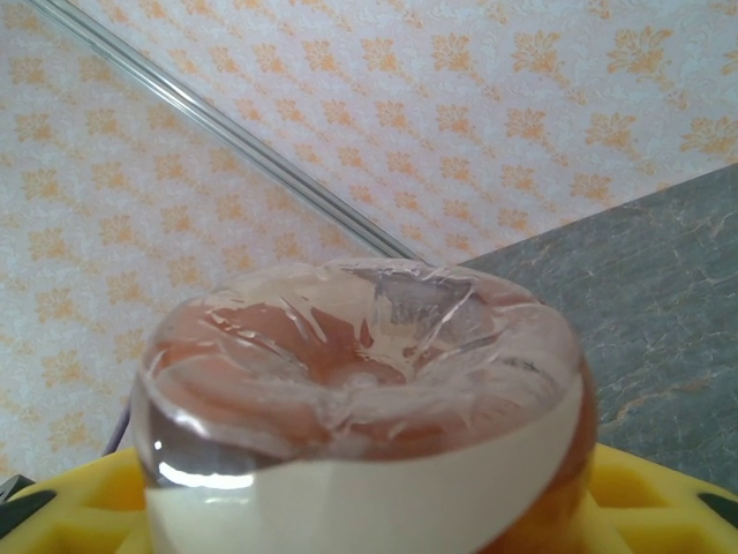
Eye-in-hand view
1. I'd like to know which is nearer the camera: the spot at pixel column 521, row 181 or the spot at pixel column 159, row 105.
the spot at pixel column 521, row 181
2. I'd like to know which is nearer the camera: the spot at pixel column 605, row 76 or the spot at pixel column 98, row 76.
the spot at pixel column 605, row 76
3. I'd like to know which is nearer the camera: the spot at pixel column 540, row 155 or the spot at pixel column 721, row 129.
the spot at pixel column 721, row 129
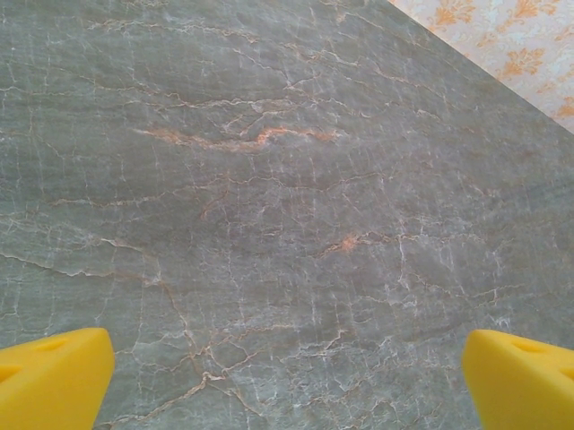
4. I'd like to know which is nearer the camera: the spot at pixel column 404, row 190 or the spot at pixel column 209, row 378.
the spot at pixel column 209, row 378
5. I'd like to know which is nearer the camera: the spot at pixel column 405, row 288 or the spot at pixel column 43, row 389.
the spot at pixel column 43, row 389
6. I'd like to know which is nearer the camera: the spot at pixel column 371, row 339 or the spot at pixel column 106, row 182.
the spot at pixel column 106, row 182
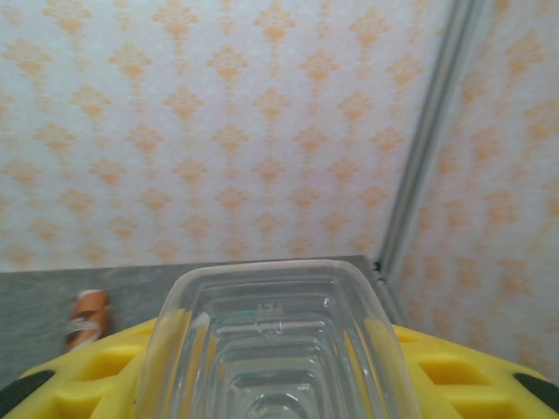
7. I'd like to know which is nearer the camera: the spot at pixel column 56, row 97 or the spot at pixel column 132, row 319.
the spot at pixel column 56, row 97
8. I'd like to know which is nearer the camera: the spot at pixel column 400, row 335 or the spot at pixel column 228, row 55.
the spot at pixel column 400, row 335
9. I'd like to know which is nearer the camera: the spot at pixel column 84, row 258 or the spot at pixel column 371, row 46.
the spot at pixel column 371, row 46
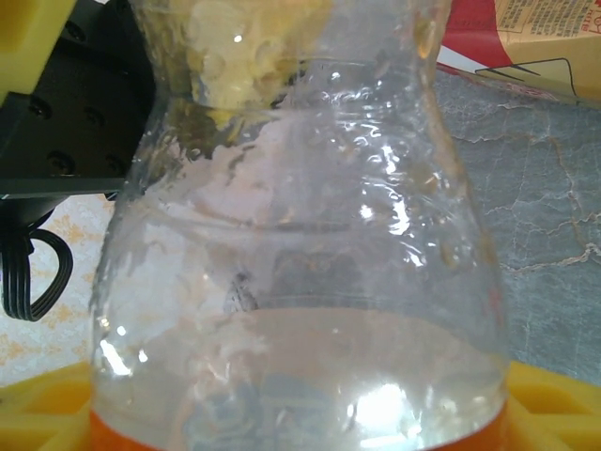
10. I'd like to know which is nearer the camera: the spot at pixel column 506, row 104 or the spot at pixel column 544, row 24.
the spot at pixel column 544, row 24
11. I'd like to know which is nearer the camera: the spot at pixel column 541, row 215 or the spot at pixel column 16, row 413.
the spot at pixel column 16, row 413
